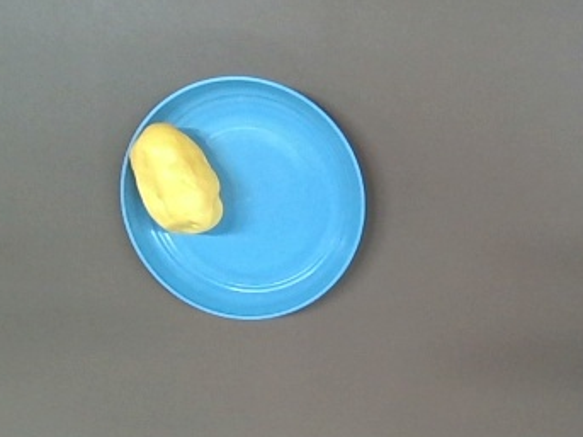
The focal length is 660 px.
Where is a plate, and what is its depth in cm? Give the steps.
Position in the image: (284, 240)
Opposite edges: (121, 198), (364, 198)
Apparent span = 364 - 121 = 243 px
Actual span: about 19.7 cm
Distance from the camera = focal length * actual span / apparent span = 660 * 19.7 / 243 = 53.5 cm
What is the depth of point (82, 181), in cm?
55.3
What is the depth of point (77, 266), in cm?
57.4
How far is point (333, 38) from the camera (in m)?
0.515
